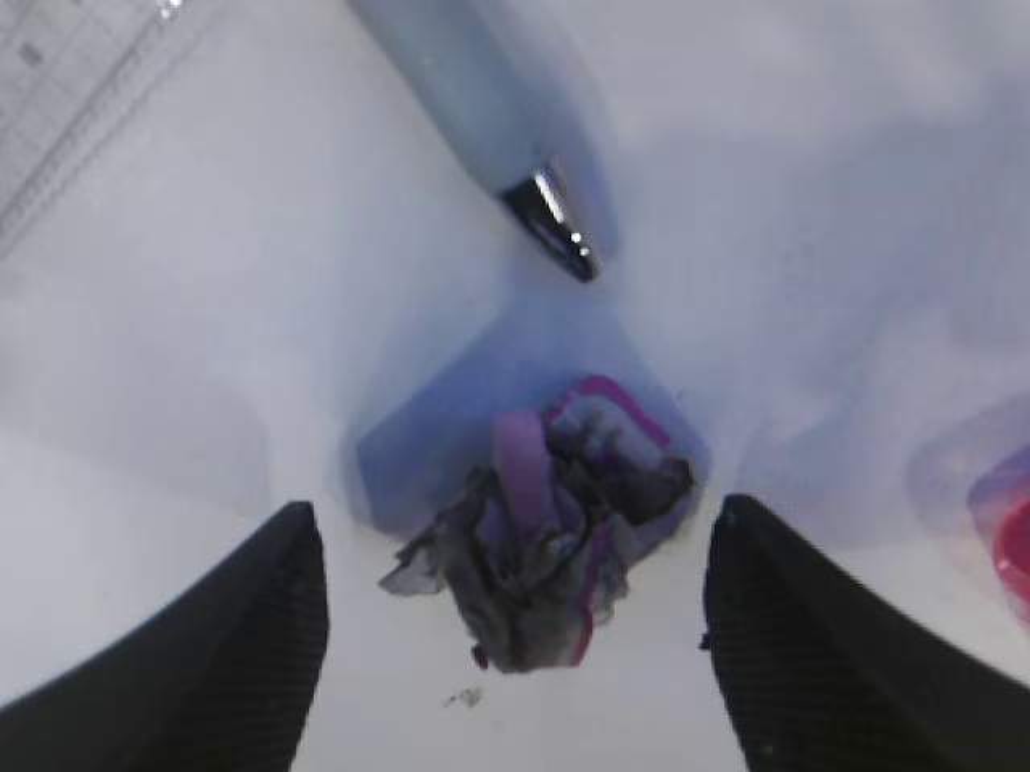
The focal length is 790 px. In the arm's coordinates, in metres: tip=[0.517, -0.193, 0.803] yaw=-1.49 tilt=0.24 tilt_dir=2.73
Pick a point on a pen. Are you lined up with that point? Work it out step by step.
Pen: at (485, 108)
Where the gripper would land: (510, 521)
Gap right in the picture ≈ -0.004 m
Gap up in the picture ≈ 0.063 m
Picture right, in the arm's axes = (cos(yaw), sin(yaw)) = (cos(-1.49), sin(-1.49)) = (0.081, -0.997)
Picture up, in the arm's axes = (-sin(yaw), cos(yaw)) = (0.997, 0.081)
Move = gap right * picture right + gap up * picture up = -0.004 * (0.081, -0.997) + 0.063 * (0.997, 0.081) = (0.062, 0.009) m
Target = tip + move = (0.517, -0.193) + (0.062, 0.009) = (0.579, -0.184) m
Distance to move = sqrt(0.062^2 + 0.009^2) = 0.063 m
Lined up (within 0.02 m)? 0.063 >= 0.02, so no
